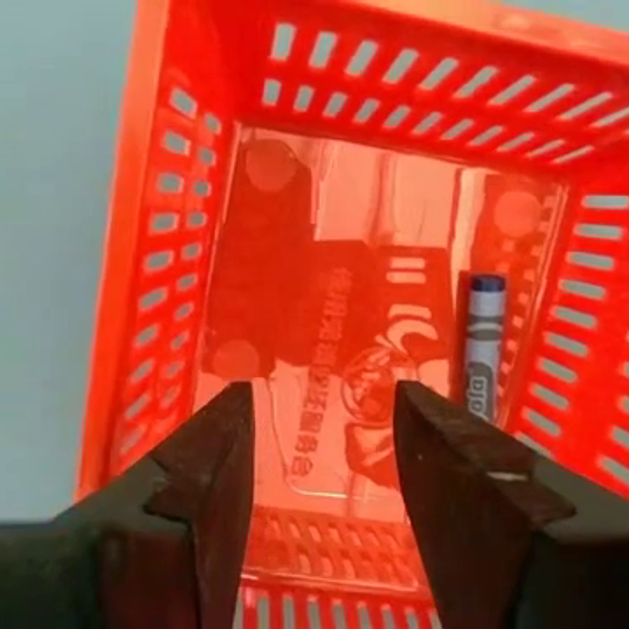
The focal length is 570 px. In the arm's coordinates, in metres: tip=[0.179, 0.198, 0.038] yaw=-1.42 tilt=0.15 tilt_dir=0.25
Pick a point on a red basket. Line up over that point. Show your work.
Red basket: at (380, 147)
Where the gripper would land: (321, 356)
Gap right in the image: about 0.014 m
Gap up in the image: about 0.052 m
Image right, in the arm's axes = (cos(yaw), sin(yaw)) = (cos(-1.42), sin(-1.42)) = (0.150, -0.989)
Image up, in the arm's axes = (-sin(yaw), cos(yaw)) = (0.989, 0.150)
Move = gap right * image right + gap up * image up = 0.014 * (0.150, -0.989) + 0.052 * (0.989, 0.150) = (0.054, -0.006) m
Goal = tip + move = (0.179, 0.198) + (0.054, -0.006) = (0.233, 0.192) m
Length of the move = sqrt(0.054^2 + (-0.006)^2) = 0.054 m
Lined up before moving (within 0.02 m)? 0.054 >= 0.02, so no
